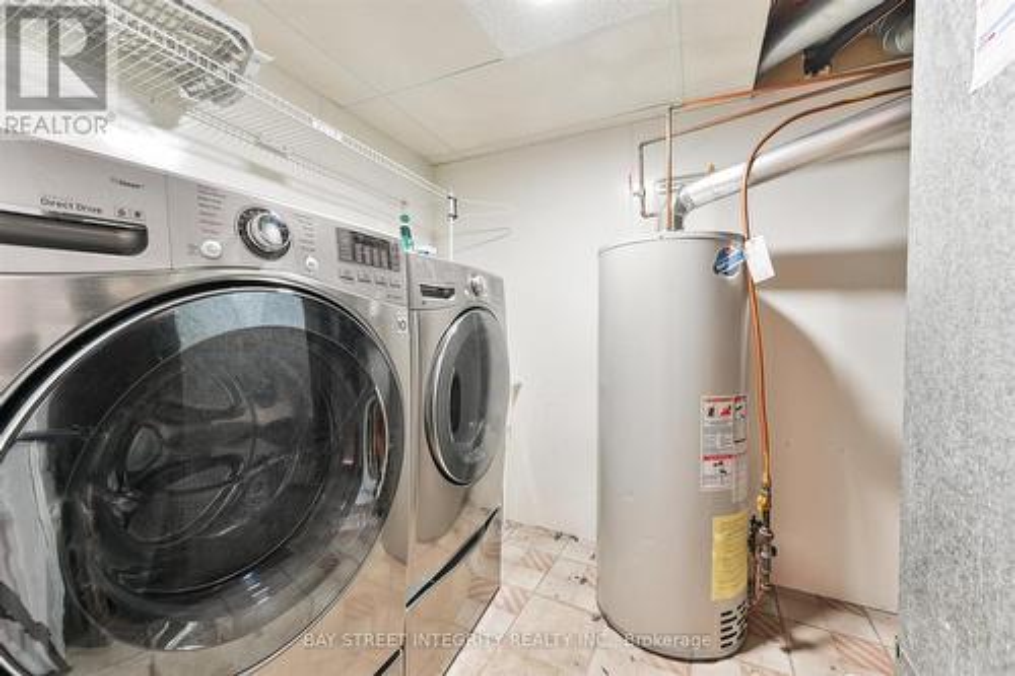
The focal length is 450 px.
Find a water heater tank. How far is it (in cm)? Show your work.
Position in the image: (674, 443)
Opposite edges: (670, 232), (674, 654)
Size in pixels = sqrt((674 - 670)**2 + (654 - 232)**2) = 422 px
Real size ~ 143.0 cm
Distance = focal length * real size / size in pixels = 450 * 143.0 / 422 = 152.5 cm
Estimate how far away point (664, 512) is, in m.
1.516
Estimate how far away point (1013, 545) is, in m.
0.614
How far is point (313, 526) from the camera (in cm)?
105.1
